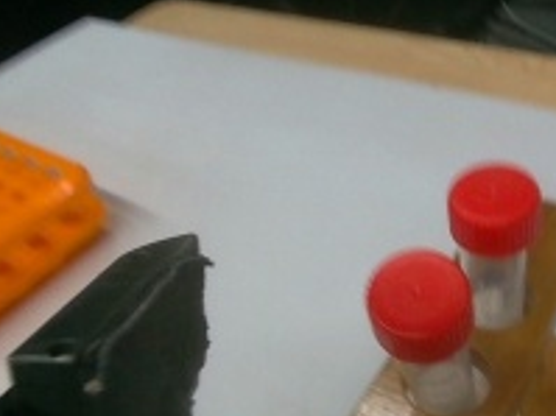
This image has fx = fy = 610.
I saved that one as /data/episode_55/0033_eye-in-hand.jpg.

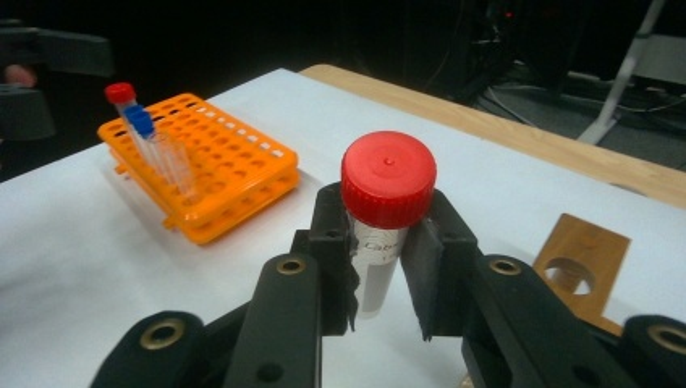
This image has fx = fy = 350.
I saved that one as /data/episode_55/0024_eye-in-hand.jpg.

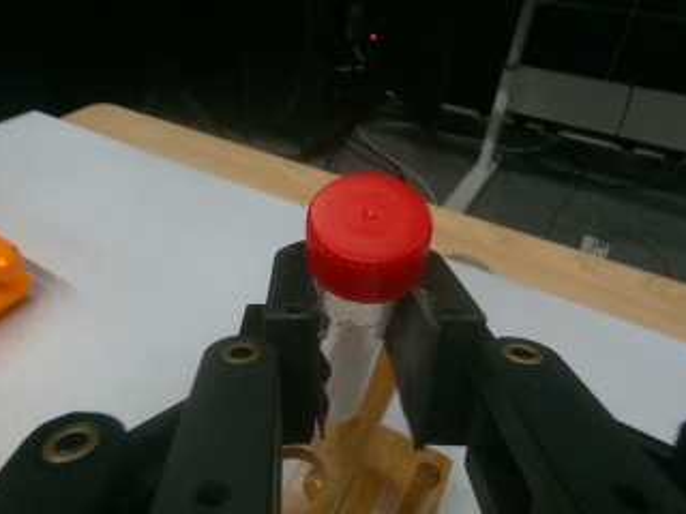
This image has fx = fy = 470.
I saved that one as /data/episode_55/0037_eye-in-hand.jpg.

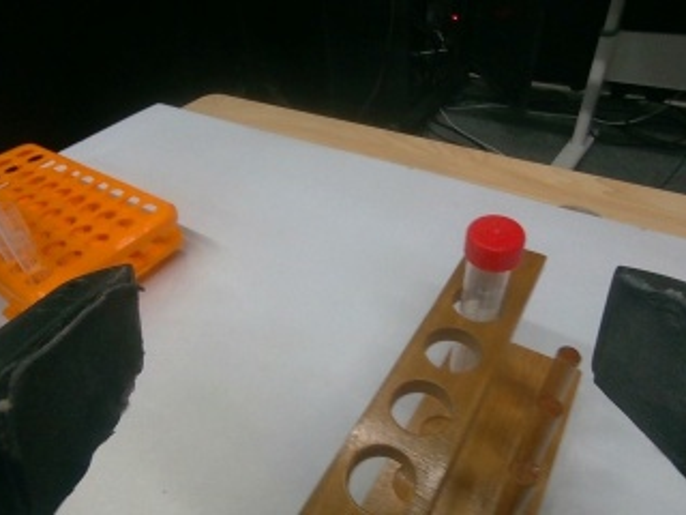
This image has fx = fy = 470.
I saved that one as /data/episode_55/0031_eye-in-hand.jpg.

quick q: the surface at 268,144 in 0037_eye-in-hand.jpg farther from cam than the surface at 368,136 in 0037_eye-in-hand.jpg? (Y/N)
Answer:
N
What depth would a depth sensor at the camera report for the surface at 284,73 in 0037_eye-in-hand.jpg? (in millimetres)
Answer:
1505
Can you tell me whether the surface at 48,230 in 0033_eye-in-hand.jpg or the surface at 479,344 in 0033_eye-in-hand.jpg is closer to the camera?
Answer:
surface at 479,344 in 0033_eye-in-hand.jpg
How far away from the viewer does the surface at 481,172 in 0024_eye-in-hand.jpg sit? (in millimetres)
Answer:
378
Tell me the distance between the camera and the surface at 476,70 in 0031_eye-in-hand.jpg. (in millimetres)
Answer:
2013
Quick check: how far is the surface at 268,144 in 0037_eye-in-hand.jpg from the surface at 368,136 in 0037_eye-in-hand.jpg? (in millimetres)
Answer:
480
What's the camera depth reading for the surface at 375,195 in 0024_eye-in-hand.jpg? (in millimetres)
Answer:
76
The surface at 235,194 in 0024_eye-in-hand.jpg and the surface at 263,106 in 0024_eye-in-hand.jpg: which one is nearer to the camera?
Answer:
surface at 235,194 in 0024_eye-in-hand.jpg
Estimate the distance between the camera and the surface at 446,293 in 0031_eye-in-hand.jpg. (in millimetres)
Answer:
215
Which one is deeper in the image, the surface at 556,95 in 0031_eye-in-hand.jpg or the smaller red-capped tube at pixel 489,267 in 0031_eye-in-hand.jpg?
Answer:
surface at 556,95 in 0031_eye-in-hand.jpg
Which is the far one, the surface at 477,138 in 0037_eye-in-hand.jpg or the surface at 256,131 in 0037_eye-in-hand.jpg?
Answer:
surface at 477,138 in 0037_eye-in-hand.jpg
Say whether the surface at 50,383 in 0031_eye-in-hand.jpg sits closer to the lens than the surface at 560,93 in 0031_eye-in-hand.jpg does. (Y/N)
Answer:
Y
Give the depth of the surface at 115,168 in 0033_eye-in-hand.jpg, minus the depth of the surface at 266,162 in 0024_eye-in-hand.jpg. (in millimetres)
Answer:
88
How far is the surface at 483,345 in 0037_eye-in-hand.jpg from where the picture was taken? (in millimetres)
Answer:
74
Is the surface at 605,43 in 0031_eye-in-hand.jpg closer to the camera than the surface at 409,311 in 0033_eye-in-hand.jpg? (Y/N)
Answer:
N
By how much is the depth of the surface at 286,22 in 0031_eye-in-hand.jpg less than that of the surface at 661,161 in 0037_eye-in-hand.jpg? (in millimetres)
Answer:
341
